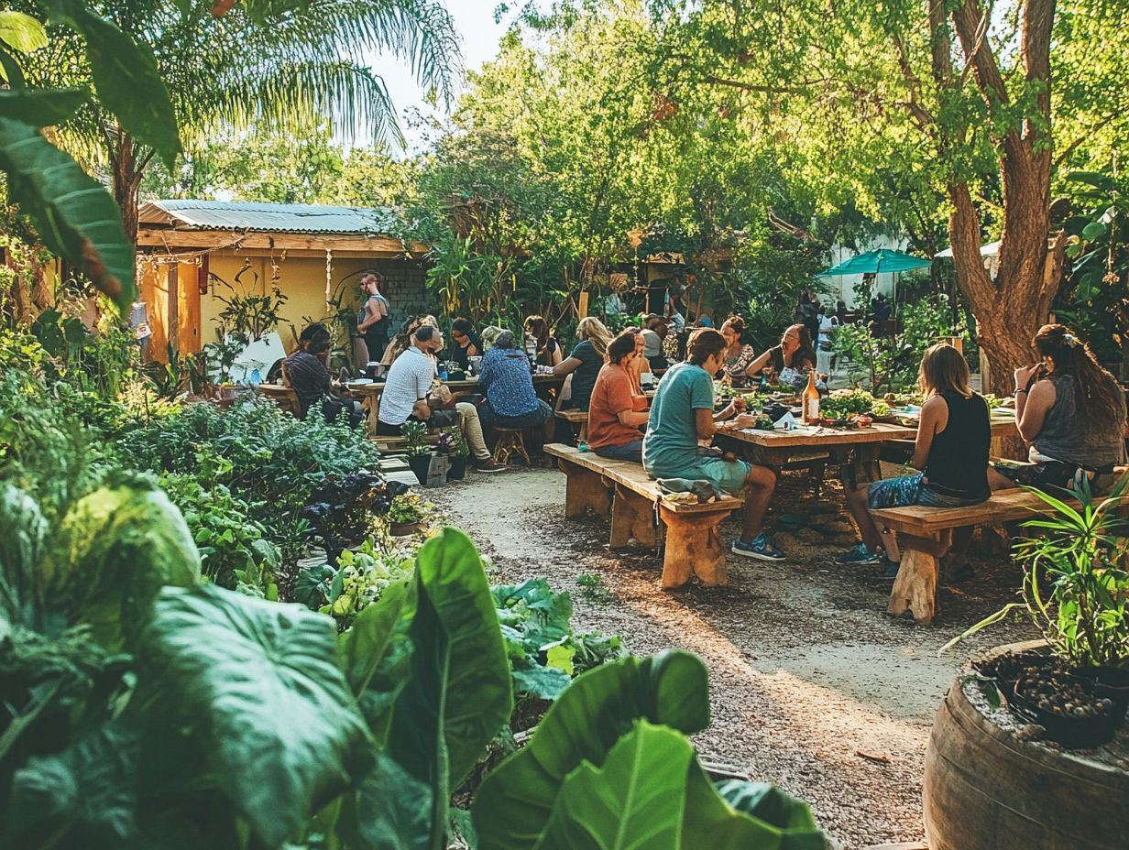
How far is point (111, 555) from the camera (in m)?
1.009
